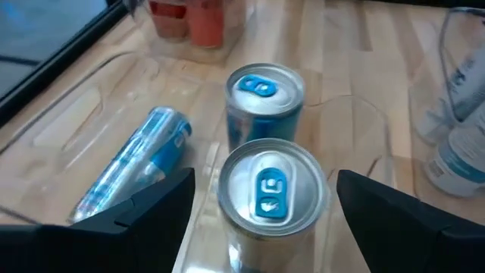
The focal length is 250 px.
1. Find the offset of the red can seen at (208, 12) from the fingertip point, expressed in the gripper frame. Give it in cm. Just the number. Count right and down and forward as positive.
(-6.6, -10.8, 30.6)
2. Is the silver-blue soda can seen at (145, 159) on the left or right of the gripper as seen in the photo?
left
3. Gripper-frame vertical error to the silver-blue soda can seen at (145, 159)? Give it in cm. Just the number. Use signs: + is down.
4.0
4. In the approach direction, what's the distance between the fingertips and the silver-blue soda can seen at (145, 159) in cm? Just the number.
10.9
